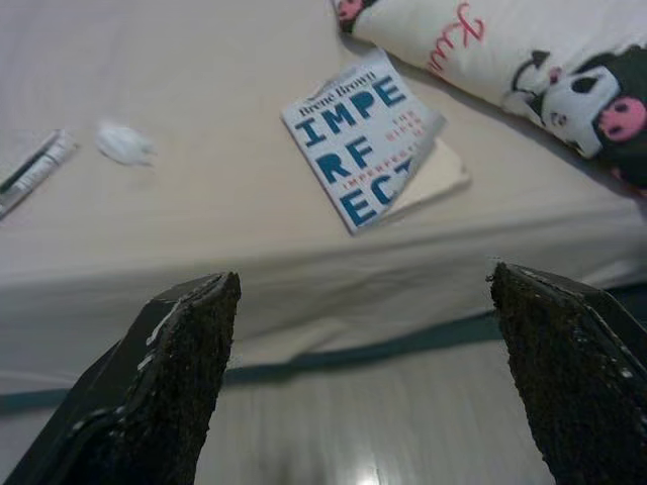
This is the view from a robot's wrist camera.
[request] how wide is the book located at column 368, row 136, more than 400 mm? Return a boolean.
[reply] False
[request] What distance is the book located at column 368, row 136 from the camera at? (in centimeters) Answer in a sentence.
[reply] In camera coordinates, the book located at column 368, row 136 has a depth of 50.0 cm.
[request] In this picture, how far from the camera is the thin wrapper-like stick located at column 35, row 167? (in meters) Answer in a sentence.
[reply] Seen from the camera, the thin wrapper-like stick located at column 35, row 167 lies at a depth of 0.526 m.
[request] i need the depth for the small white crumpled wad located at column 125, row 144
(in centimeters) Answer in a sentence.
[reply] The depth of the small white crumpled wad located at column 125, row 144 is 54.1 cm.
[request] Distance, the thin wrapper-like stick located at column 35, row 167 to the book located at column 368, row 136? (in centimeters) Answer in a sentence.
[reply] The 3D distance between the thin wrapper-like stick located at column 35, row 167 and the book located at column 368, row 136 comes to 42.5 cm.
